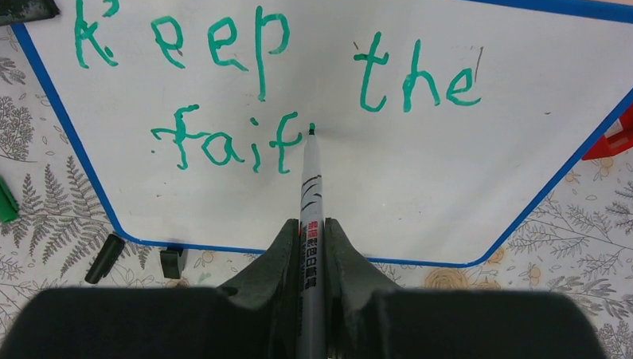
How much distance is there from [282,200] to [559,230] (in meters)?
0.27

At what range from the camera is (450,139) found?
0.20 meters

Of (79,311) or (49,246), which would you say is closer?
(79,311)

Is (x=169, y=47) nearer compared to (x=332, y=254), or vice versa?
(x=332, y=254)

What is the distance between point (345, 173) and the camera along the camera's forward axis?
21.8 cm

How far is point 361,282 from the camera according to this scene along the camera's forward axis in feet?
0.26

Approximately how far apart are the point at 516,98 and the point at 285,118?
121mm

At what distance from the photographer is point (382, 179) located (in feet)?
0.73

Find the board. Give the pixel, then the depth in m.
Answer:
[419, 172], 0.217 m

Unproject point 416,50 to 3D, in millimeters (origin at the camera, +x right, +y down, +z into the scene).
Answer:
(46, -60, 160)

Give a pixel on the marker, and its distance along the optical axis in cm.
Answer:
(310, 188), 15.5 cm

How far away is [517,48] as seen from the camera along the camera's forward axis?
15.9 cm

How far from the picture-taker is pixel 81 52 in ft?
0.52

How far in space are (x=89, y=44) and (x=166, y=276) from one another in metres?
0.18

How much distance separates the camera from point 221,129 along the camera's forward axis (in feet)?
0.63

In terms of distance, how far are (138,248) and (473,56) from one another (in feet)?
0.94

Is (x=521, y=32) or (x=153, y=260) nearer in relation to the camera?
(x=521, y=32)

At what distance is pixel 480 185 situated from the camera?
0.740 ft

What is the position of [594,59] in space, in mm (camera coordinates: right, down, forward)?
(131, -57, 163)
